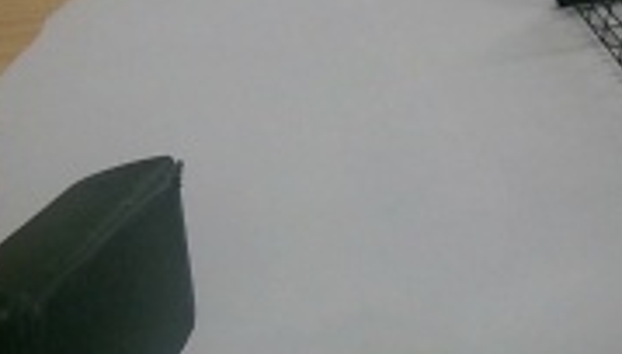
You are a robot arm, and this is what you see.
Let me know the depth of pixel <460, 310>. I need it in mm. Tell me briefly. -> Looking through the camera, pixel <460, 310> is about 197 mm away.
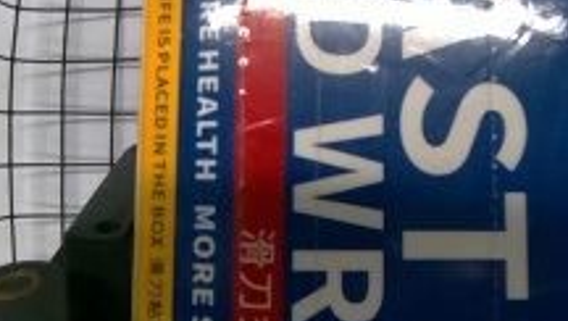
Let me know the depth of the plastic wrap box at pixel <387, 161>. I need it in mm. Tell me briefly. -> Looking through the camera, the plastic wrap box at pixel <387, 161> is about 55 mm away.
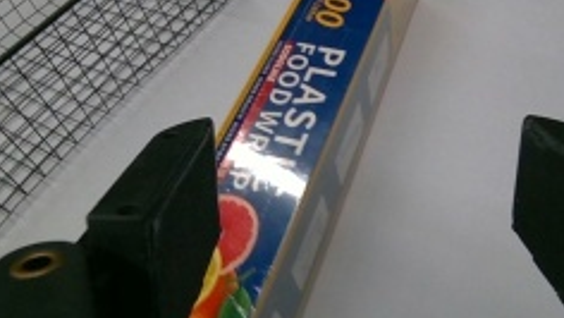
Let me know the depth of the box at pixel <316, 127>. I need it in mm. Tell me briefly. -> Looking through the camera, the box at pixel <316, 127> is about 224 mm away.
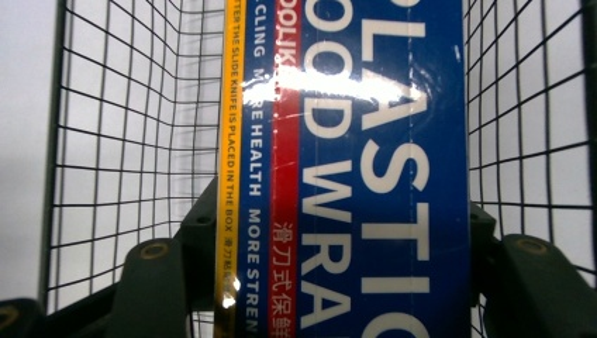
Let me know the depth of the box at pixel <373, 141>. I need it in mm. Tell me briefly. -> Looking through the camera, the box at pixel <373, 141> is about 55 mm away.
